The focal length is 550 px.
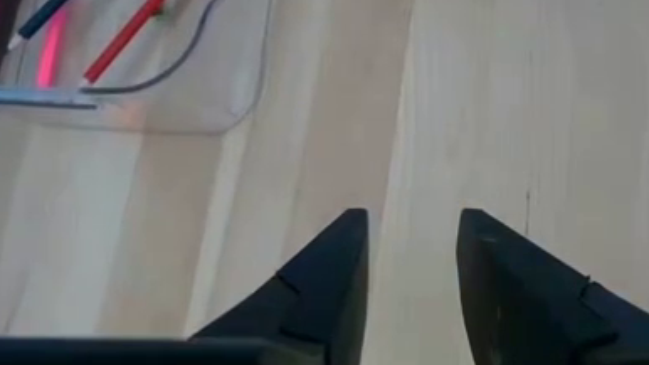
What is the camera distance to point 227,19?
32.0 centimetres

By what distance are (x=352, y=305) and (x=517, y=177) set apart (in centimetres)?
22.4

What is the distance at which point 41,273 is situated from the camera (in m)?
0.311

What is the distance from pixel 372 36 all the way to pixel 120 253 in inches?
7.22

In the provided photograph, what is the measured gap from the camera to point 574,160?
27.8cm

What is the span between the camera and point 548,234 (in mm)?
274

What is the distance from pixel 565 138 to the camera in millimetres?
280

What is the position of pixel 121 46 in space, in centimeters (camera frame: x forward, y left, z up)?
(31.6, 11.6, 7.9)

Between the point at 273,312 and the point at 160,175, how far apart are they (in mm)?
259

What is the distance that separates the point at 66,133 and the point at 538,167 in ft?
0.871

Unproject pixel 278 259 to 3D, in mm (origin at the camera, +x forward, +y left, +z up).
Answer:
(293, 24, -40)

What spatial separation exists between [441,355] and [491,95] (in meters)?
0.139

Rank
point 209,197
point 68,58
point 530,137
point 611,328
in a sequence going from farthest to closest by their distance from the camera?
point 68,58 > point 209,197 > point 530,137 > point 611,328

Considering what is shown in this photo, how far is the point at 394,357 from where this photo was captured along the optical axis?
0.276 m

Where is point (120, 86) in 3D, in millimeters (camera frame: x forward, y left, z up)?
(323, 118, 56)

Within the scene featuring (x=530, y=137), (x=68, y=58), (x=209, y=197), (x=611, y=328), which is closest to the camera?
(x=611, y=328)

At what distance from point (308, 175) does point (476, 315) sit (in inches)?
8.30

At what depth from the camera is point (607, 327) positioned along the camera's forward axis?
6.0cm

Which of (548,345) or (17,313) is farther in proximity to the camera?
(17,313)

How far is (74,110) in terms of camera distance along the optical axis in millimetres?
325

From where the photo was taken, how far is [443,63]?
297mm

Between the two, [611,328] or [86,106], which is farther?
[86,106]
